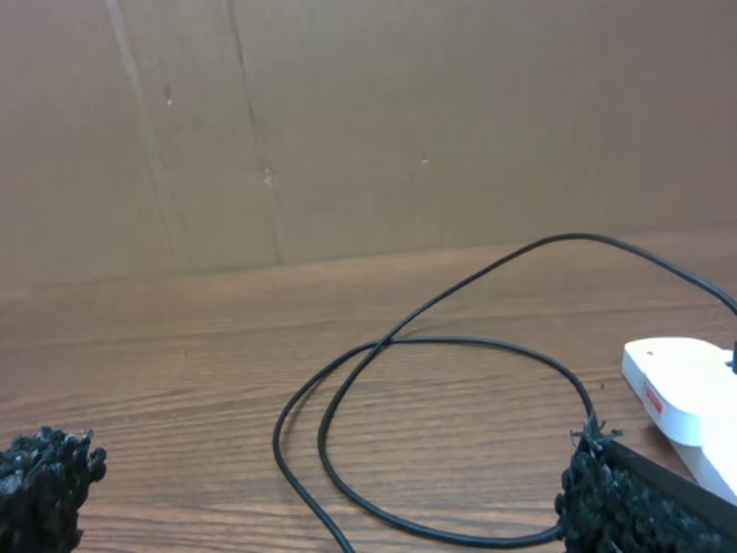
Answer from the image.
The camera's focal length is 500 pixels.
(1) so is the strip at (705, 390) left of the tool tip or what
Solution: No
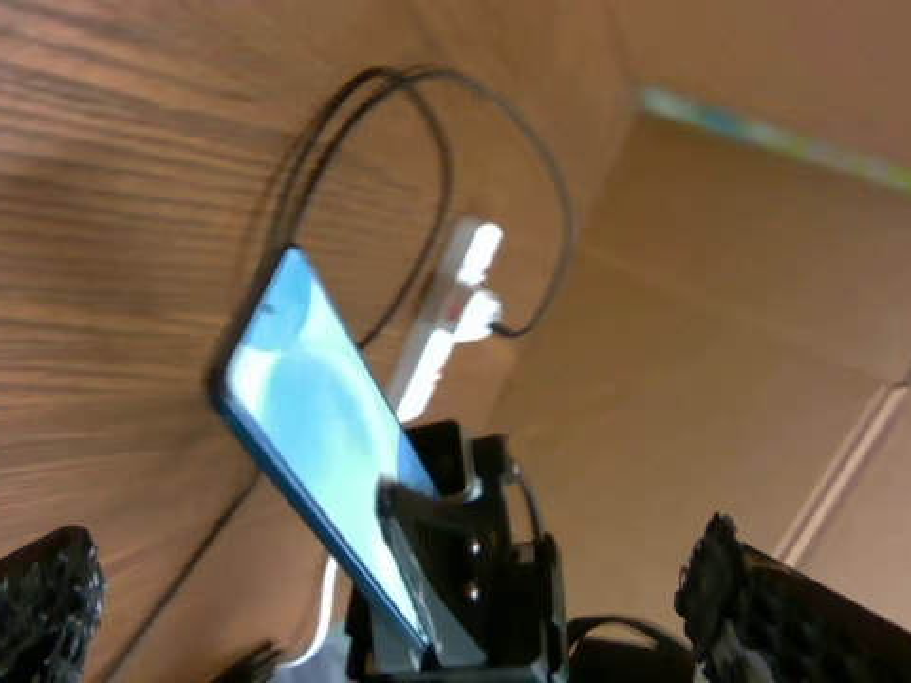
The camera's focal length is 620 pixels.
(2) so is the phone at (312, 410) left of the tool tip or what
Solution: Yes
